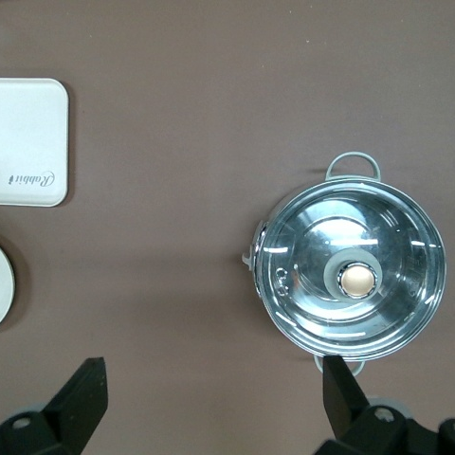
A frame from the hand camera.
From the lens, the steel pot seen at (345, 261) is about 17.3 inches away.
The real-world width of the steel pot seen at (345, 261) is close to 9.5 inches.
